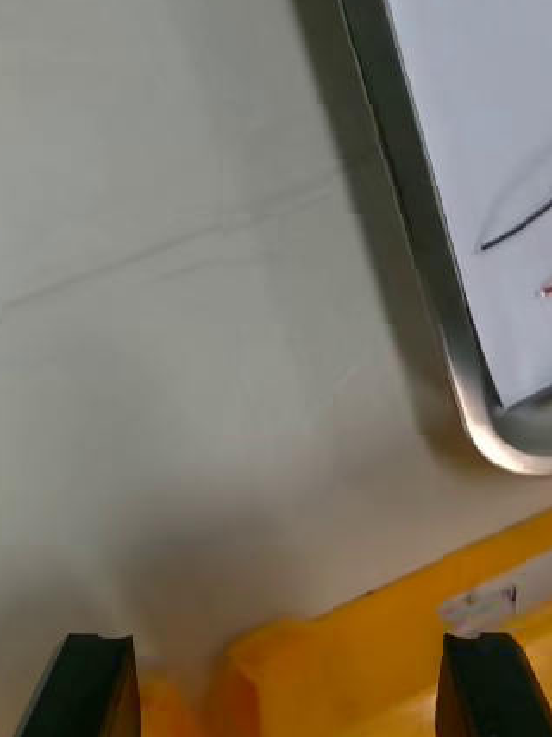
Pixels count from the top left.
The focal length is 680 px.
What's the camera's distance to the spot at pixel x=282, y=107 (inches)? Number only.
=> 8.3
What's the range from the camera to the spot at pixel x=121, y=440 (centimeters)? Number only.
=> 23.6
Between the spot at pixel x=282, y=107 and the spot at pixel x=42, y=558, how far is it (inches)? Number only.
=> 6.9
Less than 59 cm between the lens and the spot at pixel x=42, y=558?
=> yep
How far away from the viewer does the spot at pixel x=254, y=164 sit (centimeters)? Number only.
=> 21.4
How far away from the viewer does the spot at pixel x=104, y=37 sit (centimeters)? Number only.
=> 19.1
